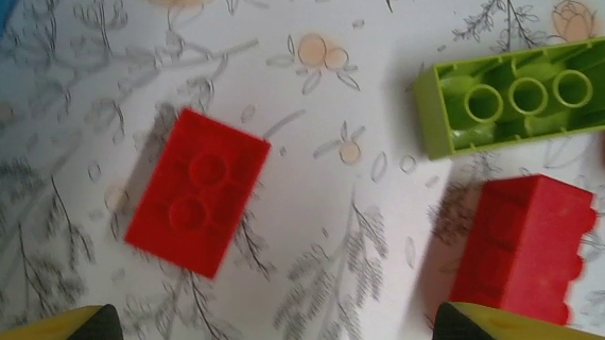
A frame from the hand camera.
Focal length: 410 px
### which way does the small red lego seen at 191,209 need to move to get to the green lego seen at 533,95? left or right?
right

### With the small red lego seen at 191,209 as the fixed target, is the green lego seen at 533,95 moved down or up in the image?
down

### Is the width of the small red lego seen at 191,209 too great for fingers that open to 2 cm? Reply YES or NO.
YES

